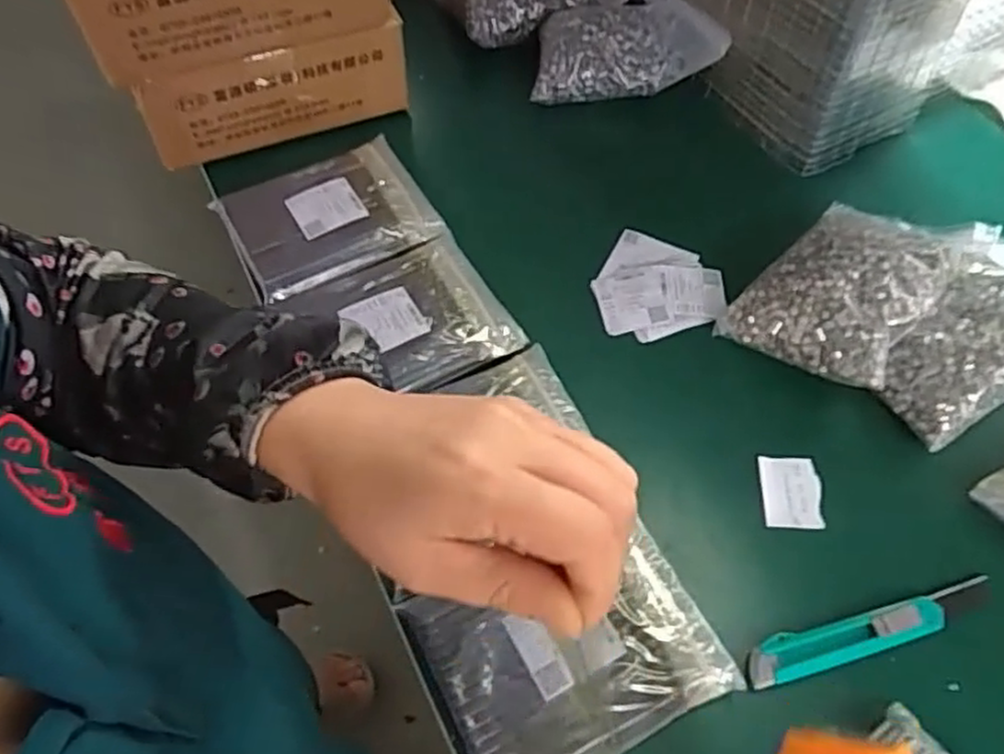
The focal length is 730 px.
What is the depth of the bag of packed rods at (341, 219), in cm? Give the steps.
Opposite edges: (238, 253), (416, 184)
Actual size across the view ≈ 18.1 cm
Apparent size = √((416 − 238)² + (253 − 184)²) = 191 px
Distance = focal length × actual size / apparent size = 730 × 18.1 / 191 = 69.2 cm
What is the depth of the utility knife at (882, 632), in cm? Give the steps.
Opposite edges: (749, 652), (985, 581)
Actual size across the view ≈ 17.0 cm
Apparent size = √((985 − 749)² + (652 − 581)²) = 246 px
Distance = focal length × actual size / apparent size = 730 × 17.0 / 246 = 50.4 cm
